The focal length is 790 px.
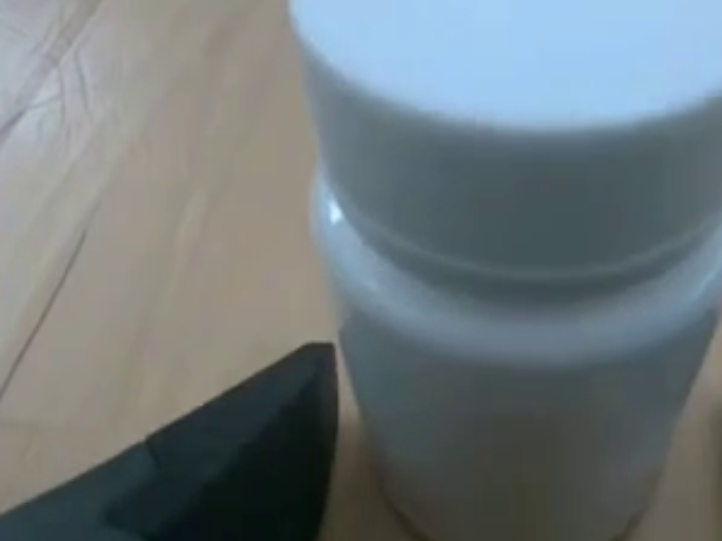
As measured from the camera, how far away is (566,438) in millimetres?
71

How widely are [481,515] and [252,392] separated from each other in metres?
0.03

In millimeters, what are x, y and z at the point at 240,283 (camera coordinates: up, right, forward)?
(-2, -20, 137)

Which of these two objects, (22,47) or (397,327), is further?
(22,47)

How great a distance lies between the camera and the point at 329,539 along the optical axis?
10.6cm

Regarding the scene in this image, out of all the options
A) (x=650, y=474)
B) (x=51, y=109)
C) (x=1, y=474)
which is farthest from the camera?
(x=51, y=109)

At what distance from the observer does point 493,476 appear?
0.08 metres

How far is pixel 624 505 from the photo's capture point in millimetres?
90

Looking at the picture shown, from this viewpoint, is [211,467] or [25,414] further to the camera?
[25,414]

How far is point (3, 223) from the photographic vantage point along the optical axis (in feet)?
0.51

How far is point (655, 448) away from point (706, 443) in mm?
29

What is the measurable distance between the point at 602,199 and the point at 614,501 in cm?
5.0

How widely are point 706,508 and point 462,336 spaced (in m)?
0.06

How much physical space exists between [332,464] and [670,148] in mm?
70

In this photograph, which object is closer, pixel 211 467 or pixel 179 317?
pixel 211 467

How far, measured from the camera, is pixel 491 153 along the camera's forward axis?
48 millimetres

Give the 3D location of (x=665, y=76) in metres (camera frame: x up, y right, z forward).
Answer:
(0.012, 0.019, 0.048)

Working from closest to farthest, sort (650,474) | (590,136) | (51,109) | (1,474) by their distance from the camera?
(590,136)
(650,474)
(1,474)
(51,109)

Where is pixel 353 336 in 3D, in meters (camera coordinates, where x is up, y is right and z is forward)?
(-0.006, 0.000, 0.074)

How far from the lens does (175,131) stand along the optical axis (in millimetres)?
166

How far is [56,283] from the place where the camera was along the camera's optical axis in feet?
0.47

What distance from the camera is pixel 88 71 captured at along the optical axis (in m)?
0.18

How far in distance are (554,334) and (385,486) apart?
0.165ft
